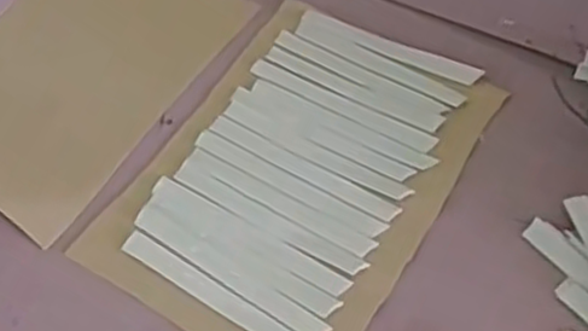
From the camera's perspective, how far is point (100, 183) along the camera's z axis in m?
0.463

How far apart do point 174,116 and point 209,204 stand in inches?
2.58

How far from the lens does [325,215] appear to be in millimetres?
460

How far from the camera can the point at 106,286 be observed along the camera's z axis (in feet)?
1.386

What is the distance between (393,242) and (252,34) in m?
0.171

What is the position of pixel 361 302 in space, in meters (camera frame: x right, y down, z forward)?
(0.033, 0.068, 0.426)

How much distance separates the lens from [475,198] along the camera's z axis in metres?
0.469

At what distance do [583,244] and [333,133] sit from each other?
0.479ft

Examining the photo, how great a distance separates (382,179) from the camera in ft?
1.557

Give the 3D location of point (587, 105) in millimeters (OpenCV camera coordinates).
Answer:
(172, -35, 514)

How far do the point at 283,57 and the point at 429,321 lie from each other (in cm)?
19.2

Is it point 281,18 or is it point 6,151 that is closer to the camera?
point 6,151

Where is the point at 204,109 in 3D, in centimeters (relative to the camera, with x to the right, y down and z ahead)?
(-5.3, -3.3, 49.9)

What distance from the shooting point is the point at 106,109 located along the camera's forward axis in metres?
0.496

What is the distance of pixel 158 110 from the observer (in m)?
0.499

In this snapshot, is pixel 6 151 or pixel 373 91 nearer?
pixel 6 151

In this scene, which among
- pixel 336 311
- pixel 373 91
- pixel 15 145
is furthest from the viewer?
pixel 373 91

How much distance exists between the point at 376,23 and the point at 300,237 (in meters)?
0.171

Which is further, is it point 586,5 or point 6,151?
point 586,5

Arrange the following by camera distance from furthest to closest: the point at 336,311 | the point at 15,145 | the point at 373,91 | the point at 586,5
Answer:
the point at 586,5 > the point at 373,91 > the point at 15,145 > the point at 336,311

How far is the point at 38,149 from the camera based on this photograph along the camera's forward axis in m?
0.468

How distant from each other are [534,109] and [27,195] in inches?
11.64

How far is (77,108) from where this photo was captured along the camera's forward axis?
0.492 m
